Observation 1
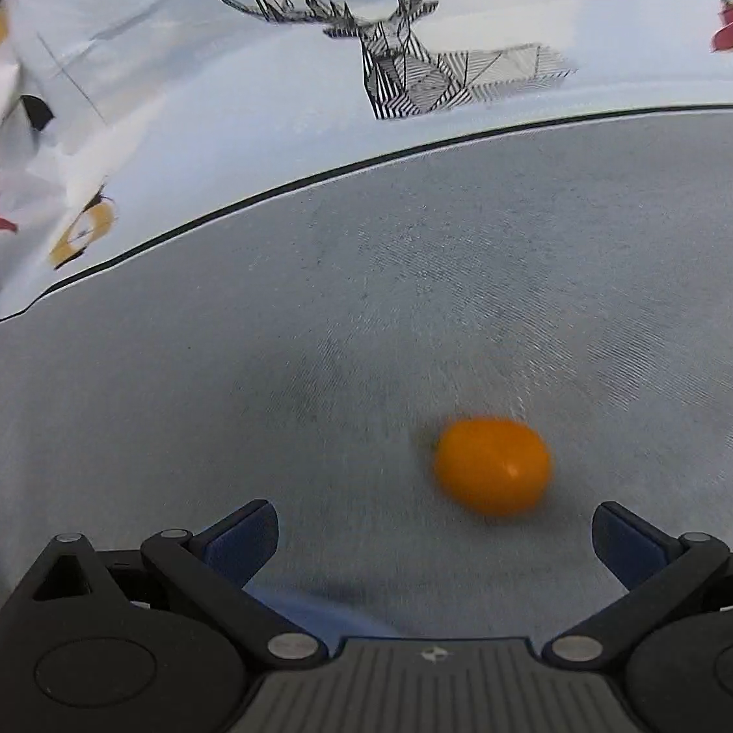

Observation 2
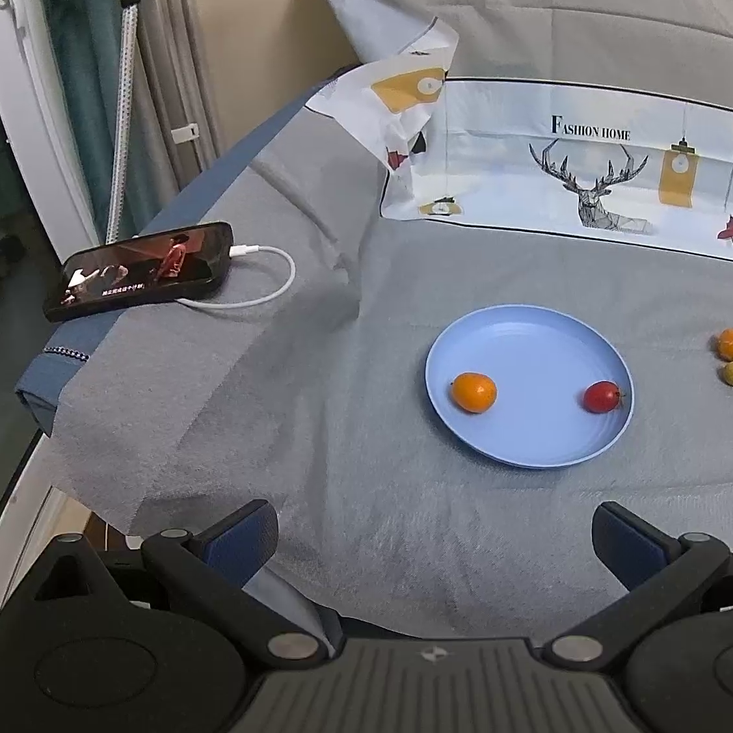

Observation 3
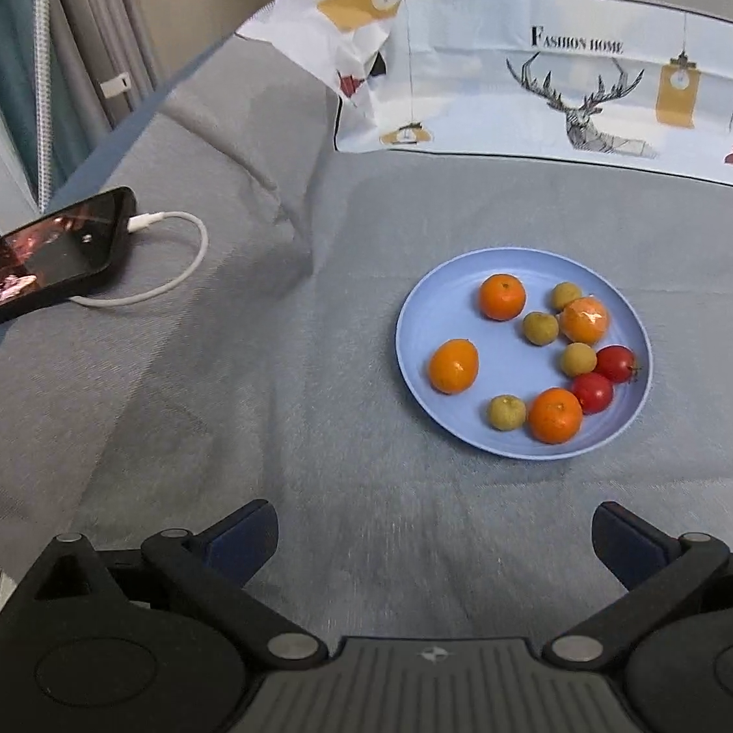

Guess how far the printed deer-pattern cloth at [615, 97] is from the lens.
It's roughly 0.538 metres from the lens.
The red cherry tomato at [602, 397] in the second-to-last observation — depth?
The camera is 0.407 metres from the red cherry tomato at [602, 397] in the second-to-last observation.
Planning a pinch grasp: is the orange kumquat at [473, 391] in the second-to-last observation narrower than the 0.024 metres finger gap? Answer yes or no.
No
